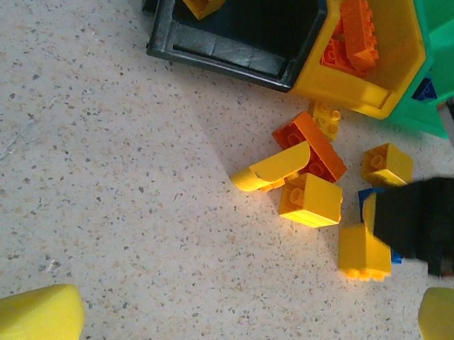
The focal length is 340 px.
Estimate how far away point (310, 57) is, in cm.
27.0
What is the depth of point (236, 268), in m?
0.25
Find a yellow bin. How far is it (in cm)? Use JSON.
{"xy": [374, 96], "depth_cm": 32.2}
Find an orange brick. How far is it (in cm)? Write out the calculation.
Position in the image: (362, 53)
Edges: (344, 36), (374, 32)
Apparent size = √((374 − 344)² + (36 − 32)²) = 30 px
Physical size ≈ 2.8 cm
Depth = focal length × physical size ÷ apparent size = 340 × 2.8 ÷ 30 = 31.7 cm
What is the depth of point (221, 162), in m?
0.27
